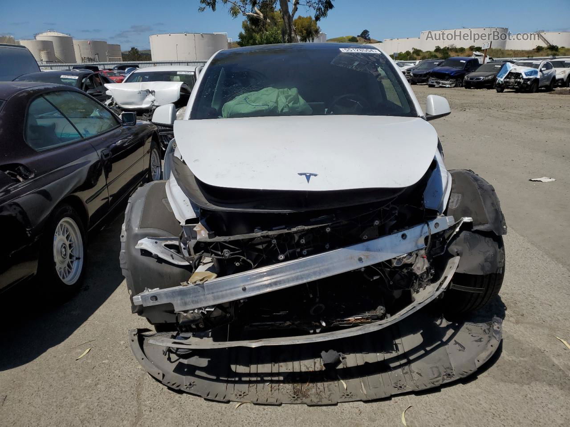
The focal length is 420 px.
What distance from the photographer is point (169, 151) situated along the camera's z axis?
3.43 m

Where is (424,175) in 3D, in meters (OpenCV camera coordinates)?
(0.81, -0.22, 2.42)

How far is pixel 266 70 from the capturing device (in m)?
3.61

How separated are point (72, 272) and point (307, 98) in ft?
7.95

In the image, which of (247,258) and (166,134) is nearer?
(247,258)

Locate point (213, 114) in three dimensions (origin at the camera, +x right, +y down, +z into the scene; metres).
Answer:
(-0.57, -0.80, 3.35)

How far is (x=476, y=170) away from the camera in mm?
6992

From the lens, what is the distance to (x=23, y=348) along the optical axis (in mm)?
2914

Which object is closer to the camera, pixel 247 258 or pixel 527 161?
pixel 247 258

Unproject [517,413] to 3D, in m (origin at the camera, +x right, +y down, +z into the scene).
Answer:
(1.25, 1.08, 2.25)

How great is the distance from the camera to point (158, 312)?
2.26 meters

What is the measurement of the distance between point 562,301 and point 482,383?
1330 millimetres

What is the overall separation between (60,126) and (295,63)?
224cm

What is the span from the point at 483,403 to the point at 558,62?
2598cm

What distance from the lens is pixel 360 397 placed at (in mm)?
2289

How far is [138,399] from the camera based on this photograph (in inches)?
96.1

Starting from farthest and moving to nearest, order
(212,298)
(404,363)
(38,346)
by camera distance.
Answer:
1. (38,346)
2. (404,363)
3. (212,298)

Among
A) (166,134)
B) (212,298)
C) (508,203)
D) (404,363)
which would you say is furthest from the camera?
(166,134)

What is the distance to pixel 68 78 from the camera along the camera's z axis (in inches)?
374

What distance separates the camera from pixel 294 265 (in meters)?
2.06

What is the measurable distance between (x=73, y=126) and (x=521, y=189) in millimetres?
5814

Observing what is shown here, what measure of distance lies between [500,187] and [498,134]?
485cm

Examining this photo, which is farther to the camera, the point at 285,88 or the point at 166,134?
the point at 166,134
